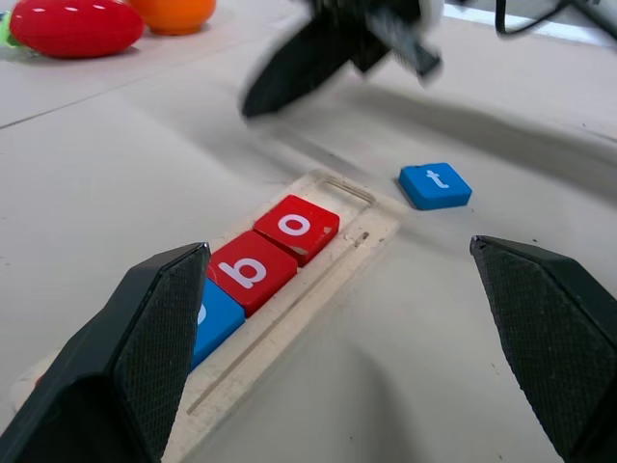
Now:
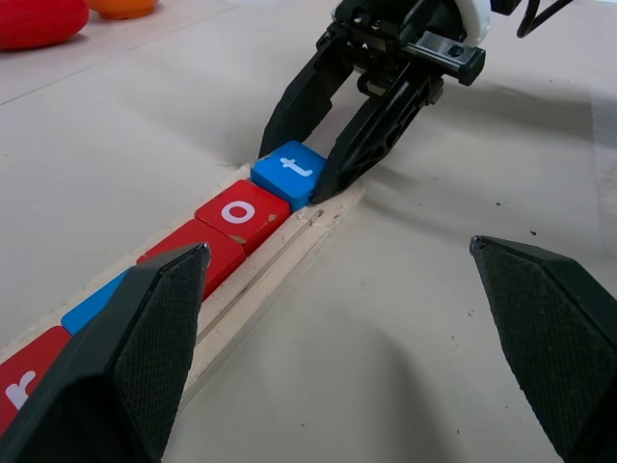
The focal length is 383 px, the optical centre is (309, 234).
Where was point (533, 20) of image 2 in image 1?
moved
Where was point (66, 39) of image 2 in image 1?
[119, 50]
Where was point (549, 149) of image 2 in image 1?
[584, 192]
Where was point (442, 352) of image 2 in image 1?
[485, 379]
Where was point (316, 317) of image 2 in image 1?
[363, 336]
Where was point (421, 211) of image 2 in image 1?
[461, 242]
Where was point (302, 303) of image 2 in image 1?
[349, 321]
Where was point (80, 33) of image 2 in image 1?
[133, 46]
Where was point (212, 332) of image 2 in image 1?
[265, 341]
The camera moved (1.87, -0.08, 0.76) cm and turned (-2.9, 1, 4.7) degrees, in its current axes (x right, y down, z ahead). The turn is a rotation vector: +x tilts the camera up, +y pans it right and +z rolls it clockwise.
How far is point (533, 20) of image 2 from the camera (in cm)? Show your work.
In image 1: it moved, so can't triangulate
Depth: about 22.4 cm
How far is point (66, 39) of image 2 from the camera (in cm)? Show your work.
In image 1: (119, 50)
Lens distortion: too large to triangulate
Depth: about 33.3 cm
